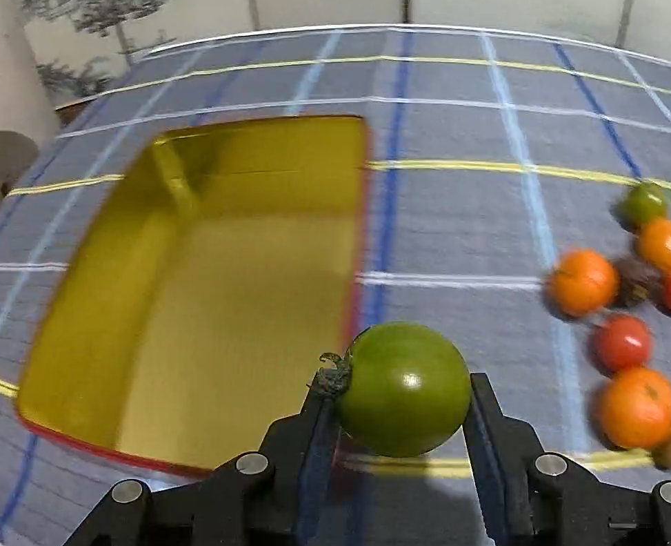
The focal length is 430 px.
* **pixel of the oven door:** not in view
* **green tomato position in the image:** column 405, row 399
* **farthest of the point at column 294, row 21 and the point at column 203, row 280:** the point at column 294, row 21
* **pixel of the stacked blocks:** not found
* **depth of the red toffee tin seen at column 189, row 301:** 257 mm
